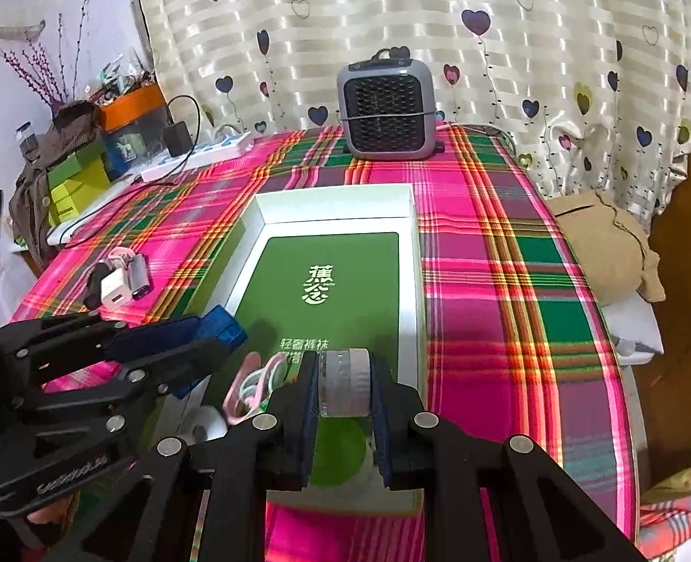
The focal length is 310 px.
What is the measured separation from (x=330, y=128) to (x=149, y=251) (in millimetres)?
384

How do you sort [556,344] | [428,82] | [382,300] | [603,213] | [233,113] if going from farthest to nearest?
[233,113], [603,213], [428,82], [382,300], [556,344]

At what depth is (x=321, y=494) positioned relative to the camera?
0.13m

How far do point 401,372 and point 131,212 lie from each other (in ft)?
1.66

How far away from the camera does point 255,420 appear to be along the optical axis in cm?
7.8

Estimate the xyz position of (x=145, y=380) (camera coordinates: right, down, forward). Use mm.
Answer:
(-82, 41, 105)

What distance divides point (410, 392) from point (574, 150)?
801 millimetres

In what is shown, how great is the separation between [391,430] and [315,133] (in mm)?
549

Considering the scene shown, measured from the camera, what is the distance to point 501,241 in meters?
0.24

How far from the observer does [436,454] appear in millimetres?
65

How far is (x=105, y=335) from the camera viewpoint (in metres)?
0.13

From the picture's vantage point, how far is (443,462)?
6.2 centimetres

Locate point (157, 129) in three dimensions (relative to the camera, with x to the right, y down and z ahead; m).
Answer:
(-0.552, -0.448, 0.721)

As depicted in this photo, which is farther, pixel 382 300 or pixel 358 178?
pixel 358 178

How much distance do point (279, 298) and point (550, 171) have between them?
2.361 feet

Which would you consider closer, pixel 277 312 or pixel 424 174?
pixel 277 312

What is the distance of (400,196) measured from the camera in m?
0.26

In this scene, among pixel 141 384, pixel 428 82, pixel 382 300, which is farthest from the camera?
pixel 428 82

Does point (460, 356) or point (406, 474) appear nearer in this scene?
point (406, 474)

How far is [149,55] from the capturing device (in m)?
0.61

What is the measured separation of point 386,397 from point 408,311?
0.11 meters

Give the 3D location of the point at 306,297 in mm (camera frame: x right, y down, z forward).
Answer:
(-28, 12, 223)

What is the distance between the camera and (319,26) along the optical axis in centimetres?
50.8
